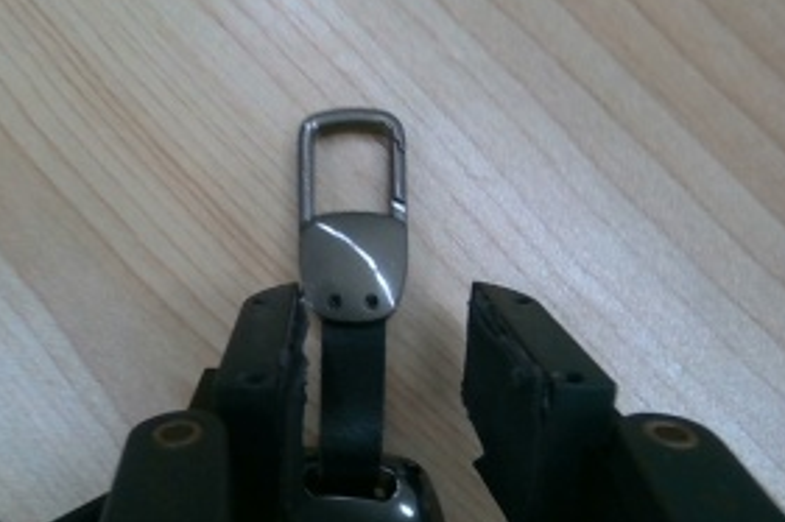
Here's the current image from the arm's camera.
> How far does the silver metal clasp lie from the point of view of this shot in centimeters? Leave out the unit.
11.4
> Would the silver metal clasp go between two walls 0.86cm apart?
no
